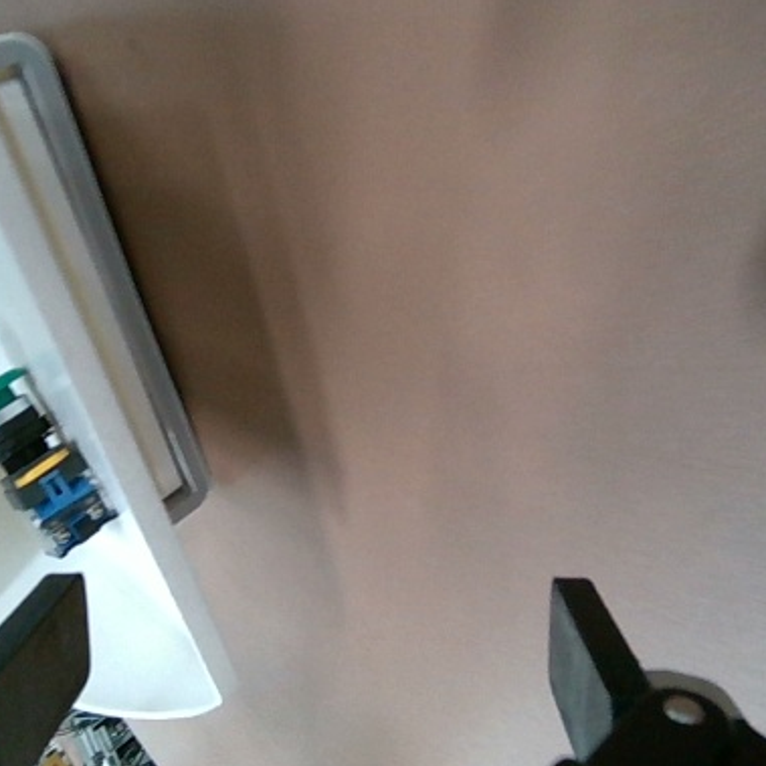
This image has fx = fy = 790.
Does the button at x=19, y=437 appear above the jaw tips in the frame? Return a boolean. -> True
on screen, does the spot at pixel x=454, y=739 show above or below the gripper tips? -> Below
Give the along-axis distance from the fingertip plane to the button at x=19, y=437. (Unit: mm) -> 163
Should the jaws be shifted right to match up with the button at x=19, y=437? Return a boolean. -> False
